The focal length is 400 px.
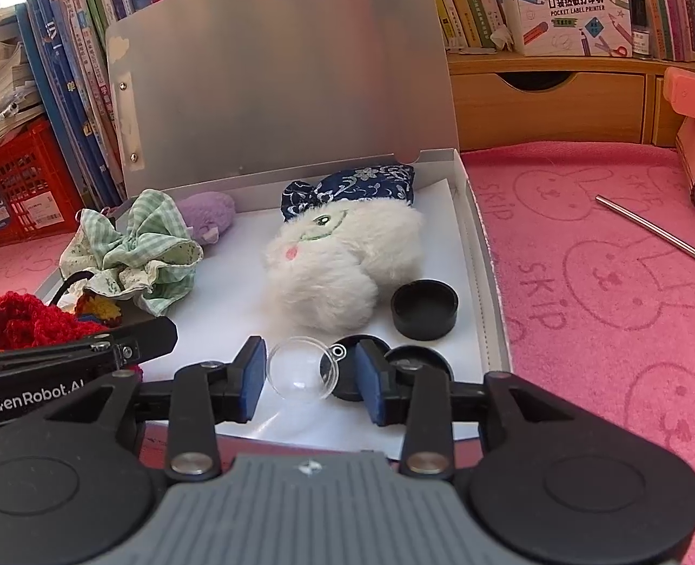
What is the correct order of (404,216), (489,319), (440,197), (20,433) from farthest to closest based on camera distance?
(440,197)
(404,216)
(489,319)
(20,433)

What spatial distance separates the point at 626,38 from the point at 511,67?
0.127m

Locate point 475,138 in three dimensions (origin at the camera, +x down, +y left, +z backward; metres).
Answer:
(-0.125, -0.115, -0.328)

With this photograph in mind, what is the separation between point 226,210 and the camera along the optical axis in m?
0.302

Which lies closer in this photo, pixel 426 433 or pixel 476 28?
pixel 426 433

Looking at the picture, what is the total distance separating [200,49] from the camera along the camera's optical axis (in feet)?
0.971

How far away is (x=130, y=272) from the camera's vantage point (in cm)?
23.5

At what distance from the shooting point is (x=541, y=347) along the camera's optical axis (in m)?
0.179

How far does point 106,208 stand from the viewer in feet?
1.326

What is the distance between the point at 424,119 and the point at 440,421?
26.6 cm

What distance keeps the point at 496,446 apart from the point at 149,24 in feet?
1.349

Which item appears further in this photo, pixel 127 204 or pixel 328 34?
pixel 127 204

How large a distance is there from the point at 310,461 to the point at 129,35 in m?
0.409

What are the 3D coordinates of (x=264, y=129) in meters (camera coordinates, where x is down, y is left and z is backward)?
(-0.129, 0.069, -0.317)

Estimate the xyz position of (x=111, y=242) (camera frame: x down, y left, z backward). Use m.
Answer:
(-0.027, 0.169, -0.253)

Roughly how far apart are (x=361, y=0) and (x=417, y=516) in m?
0.328

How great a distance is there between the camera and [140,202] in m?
0.266

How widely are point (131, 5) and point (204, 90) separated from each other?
137mm

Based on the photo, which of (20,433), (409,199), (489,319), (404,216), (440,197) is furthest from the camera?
(440,197)

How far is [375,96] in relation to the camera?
29.0 centimetres

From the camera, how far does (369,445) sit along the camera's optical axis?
0.156 m

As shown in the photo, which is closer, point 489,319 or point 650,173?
point 489,319

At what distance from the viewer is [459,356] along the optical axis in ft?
0.592
